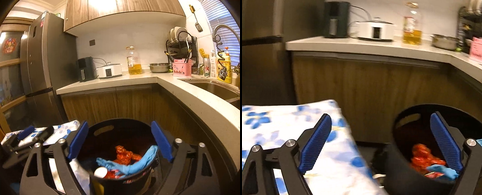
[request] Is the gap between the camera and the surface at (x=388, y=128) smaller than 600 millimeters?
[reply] No
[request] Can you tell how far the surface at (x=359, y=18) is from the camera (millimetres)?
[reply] Approximately 1108 millimeters.
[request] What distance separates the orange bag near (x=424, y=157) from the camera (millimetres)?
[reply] Roughly 327 millimeters.
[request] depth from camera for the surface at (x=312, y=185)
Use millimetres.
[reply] That's 195 millimeters.
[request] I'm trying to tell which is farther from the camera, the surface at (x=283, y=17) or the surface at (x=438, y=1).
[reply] That would be the surface at (x=438, y=1).
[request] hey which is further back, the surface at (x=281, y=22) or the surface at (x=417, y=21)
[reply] The surface at (x=417, y=21) is further away.
